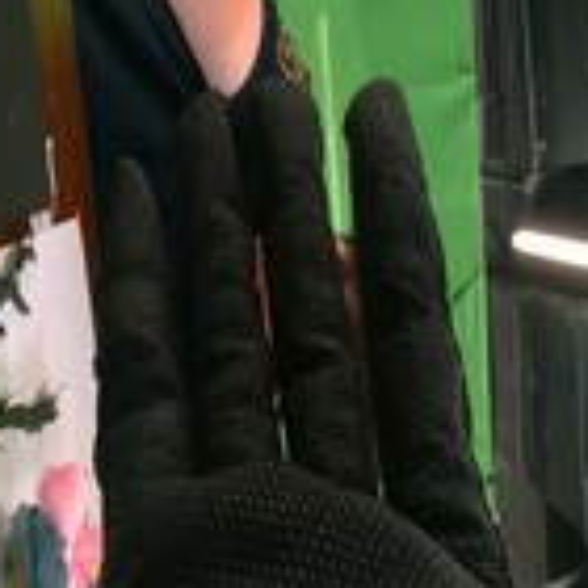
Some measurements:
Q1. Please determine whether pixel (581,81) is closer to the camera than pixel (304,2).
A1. Nope

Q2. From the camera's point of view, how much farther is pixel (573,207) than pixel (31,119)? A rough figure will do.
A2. 1.7 metres.

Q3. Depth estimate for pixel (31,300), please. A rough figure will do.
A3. Roughly 0.3 metres from the viewpoint.

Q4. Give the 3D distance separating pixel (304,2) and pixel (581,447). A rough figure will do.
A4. Best guess: 1.6 metres.

